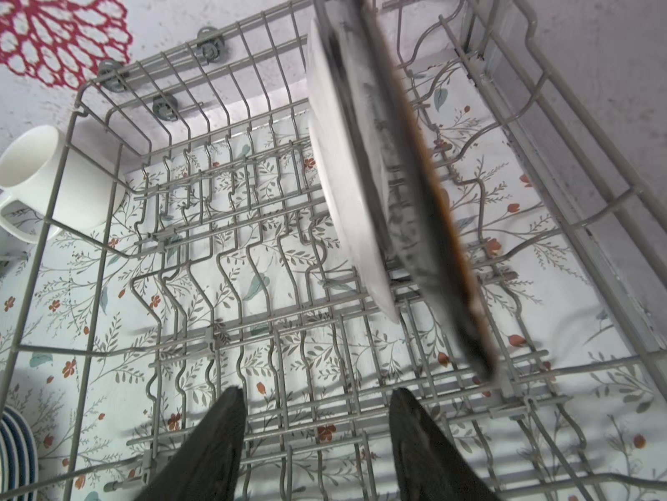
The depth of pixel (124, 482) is 23.8 cm.
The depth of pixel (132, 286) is 30.5 cm.
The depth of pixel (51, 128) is 29.0 cm.
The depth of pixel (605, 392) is 21.0 cm.
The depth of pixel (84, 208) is 31.8 cm.
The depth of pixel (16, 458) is 22.9 cm.
